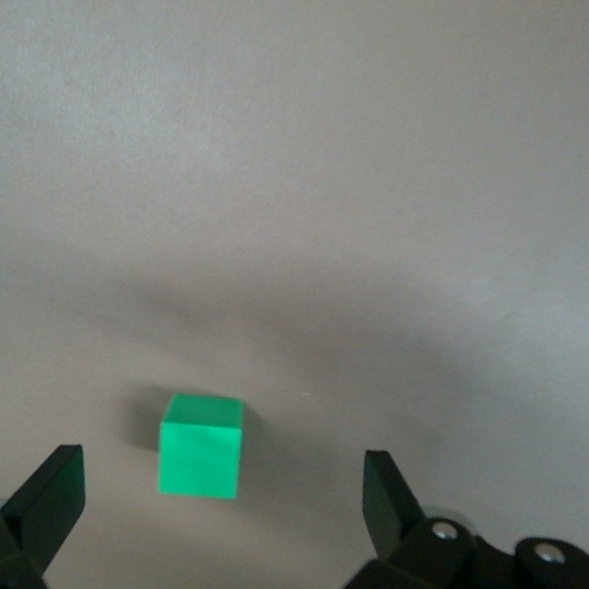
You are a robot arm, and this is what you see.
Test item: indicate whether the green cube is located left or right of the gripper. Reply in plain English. Left, no doubt.
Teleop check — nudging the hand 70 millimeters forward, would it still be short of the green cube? No.
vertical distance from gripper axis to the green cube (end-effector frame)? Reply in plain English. Jog 6 millimeters up.
